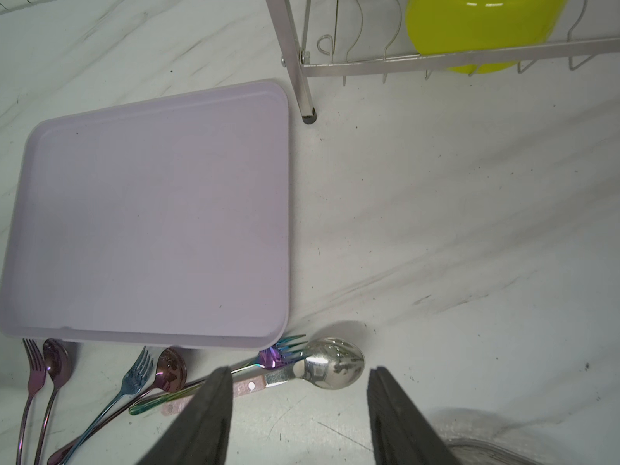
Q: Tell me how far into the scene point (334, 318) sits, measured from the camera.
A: Its depth is about 24.5 cm.
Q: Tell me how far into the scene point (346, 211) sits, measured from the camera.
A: Its depth is about 26.0 cm.
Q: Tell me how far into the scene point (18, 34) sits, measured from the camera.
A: Its depth is about 41.3 cm.
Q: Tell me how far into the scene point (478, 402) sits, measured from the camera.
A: Its depth is about 21.5 cm.
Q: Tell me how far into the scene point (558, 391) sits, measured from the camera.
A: Its depth is about 20.7 cm.
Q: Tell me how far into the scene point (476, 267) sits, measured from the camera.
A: Its depth is about 23.2 cm.
